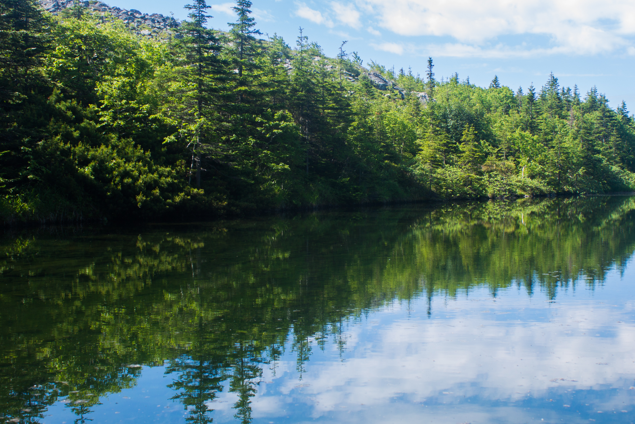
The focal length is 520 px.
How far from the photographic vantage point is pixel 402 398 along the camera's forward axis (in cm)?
625

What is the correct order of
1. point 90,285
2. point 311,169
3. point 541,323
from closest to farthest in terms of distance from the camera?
point 541,323
point 90,285
point 311,169

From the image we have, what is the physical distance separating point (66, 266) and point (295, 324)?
9351mm

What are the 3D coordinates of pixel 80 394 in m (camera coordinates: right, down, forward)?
(-2.96, 2.28, 6.66)

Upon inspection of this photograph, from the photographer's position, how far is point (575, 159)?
251ft

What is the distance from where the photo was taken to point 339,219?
3432 centimetres

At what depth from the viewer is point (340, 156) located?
50.5m

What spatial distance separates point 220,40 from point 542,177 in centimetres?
5421

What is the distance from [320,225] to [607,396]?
24284 millimetres

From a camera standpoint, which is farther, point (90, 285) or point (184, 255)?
point (184, 255)

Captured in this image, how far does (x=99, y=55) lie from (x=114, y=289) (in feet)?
103

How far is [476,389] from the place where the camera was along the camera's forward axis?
6.49 metres

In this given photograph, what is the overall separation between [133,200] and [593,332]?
2691 centimetres

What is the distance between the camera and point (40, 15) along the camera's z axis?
3462 centimetres

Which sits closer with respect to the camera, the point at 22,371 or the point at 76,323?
the point at 22,371

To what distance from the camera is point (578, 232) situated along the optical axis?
25175mm

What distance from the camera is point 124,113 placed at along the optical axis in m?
32.6

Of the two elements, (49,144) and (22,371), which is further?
(49,144)

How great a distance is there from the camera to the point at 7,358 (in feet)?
25.6

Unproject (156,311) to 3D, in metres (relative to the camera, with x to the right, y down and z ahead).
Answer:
(-3.24, 2.00, 10.69)

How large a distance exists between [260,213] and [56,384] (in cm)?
3326

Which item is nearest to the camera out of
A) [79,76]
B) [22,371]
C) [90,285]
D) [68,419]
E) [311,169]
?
[68,419]

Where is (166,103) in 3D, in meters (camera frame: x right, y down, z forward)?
(-10.36, -7.51, 36.14)
